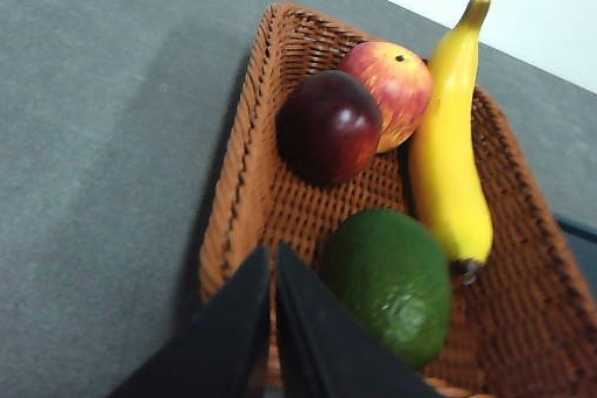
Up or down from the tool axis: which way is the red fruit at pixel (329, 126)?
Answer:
The gripper should go down.
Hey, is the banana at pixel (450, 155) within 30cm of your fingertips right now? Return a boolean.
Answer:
True
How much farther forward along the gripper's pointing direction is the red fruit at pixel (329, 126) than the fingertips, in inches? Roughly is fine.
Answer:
Looks like 7in.
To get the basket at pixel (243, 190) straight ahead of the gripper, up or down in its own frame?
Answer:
It's down in the gripper's frame.
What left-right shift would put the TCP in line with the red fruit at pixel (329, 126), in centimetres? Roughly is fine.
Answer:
3cm right, approximately.
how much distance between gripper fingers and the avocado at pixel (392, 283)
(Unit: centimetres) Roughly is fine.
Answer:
Distance is 11cm.
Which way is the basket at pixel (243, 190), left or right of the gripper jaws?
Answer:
Left, I think.
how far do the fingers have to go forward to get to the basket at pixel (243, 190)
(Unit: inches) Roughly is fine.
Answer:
4in ahead.
